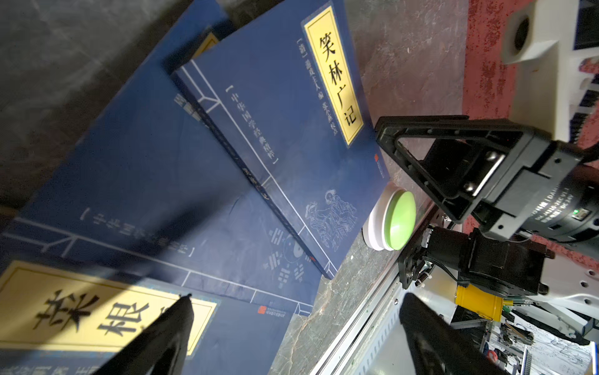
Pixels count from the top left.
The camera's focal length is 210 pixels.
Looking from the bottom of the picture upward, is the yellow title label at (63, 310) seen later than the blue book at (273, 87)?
No
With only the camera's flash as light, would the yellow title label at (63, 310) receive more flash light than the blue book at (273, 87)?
Yes
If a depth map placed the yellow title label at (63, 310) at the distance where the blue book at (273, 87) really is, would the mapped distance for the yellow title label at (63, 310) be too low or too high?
Too high
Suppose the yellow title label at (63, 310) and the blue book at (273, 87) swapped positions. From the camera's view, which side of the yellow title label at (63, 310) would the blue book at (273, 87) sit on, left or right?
Left
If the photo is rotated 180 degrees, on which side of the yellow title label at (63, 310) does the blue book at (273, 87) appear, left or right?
Left
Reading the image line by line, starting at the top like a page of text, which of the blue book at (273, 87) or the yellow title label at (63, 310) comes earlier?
The blue book
